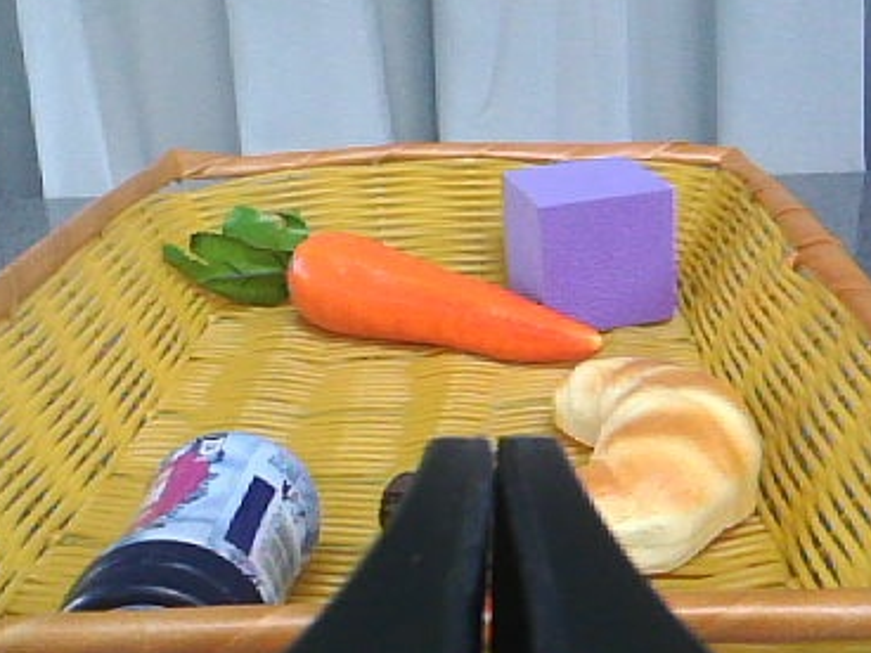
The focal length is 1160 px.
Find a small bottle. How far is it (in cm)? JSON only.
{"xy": [223, 531], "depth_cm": 27.1}
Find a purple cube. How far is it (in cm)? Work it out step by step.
Position in the image: (590, 251)
Edges: (507, 244), (675, 244)
Apparent span = 675 - 507 = 168 px
Actual span ~ 7.3 cm
Depth = focal length * actual span / apparent span = 1160 * 7.3 / 168 = 50.4 cm
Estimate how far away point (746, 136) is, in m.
0.753
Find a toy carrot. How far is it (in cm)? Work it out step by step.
Position in the image: (349, 282)
Edges: (369, 337), (396, 249)
Apparent span = sqrt((396 - 369)**2 + (337 - 249)**2) = 92 px
Actual span ~ 3.9 cm
Depth = focal length * actual span / apparent span = 1160 * 3.9 / 92 = 49.2 cm
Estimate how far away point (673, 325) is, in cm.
49.9
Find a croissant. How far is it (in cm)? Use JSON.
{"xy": [671, 472], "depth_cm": 32.0}
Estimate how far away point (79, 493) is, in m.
0.370
